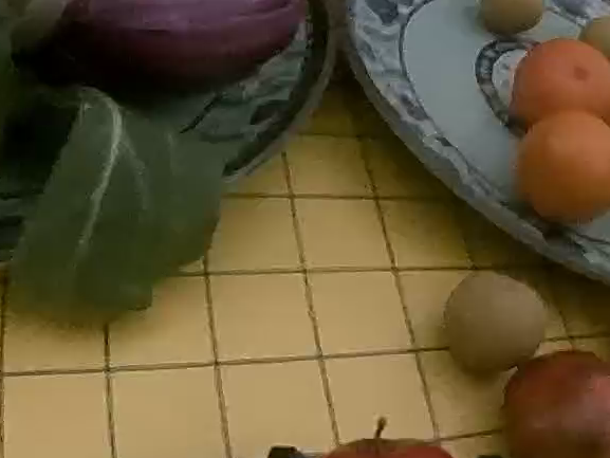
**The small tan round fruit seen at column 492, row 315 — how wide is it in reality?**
Approximately 2.3 cm.

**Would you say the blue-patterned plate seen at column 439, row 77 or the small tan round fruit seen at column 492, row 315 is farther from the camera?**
The blue-patterned plate is further away.

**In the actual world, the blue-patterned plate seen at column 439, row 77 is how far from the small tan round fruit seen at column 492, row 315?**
Approximately 9.5 cm.

